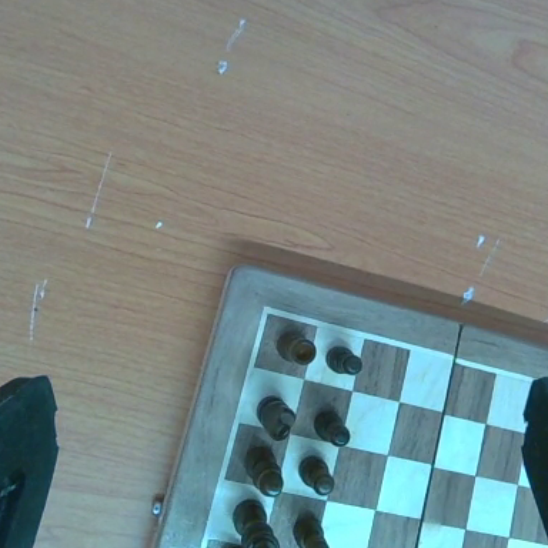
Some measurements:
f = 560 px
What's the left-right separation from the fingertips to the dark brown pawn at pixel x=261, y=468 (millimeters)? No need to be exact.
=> left by 15
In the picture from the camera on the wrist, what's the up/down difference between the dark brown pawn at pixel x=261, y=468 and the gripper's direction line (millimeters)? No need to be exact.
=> down by 169
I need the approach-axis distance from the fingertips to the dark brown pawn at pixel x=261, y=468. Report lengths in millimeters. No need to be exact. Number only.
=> 132
